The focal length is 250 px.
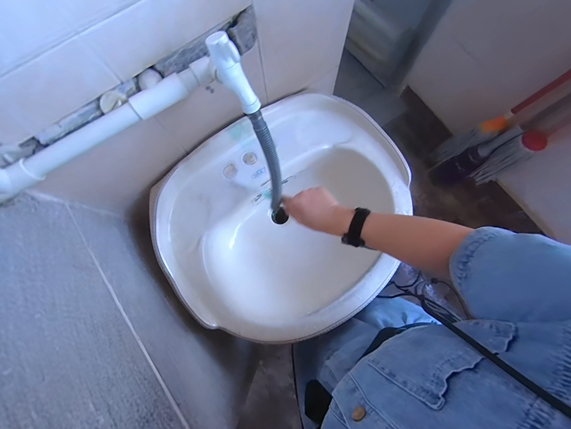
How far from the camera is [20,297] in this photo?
10.43 inches

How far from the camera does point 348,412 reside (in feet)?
0.800

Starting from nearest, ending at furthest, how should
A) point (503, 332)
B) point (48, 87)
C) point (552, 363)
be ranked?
point (552, 363) → point (503, 332) → point (48, 87)

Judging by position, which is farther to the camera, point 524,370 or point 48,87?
point 48,87

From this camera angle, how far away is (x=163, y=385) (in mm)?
364

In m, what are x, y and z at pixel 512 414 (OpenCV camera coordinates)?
(0.151, 0.132, 0.165)

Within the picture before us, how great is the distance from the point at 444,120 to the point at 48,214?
1.512 meters

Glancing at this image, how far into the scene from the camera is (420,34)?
104.0 cm

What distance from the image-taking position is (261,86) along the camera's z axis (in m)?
0.487

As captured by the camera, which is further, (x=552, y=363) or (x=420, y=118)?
(x=420, y=118)

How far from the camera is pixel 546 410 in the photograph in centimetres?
15.6

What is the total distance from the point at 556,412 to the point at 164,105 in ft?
1.520

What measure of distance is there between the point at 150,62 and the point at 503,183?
1.379m

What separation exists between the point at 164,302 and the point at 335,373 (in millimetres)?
350

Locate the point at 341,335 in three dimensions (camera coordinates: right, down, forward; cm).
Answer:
(11.7, 25.1, 52.0)

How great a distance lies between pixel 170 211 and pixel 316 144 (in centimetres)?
34.2

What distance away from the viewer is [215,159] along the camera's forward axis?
20.78 inches

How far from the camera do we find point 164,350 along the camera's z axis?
1.341 feet

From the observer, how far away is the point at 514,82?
2.835 ft

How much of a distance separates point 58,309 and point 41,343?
0.049 metres

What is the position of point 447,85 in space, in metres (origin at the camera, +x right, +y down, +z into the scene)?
(0.720, -0.569, 1.105)

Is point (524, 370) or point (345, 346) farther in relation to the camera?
point (345, 346)

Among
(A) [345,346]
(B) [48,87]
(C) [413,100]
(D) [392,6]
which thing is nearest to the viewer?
(B) [48,87]
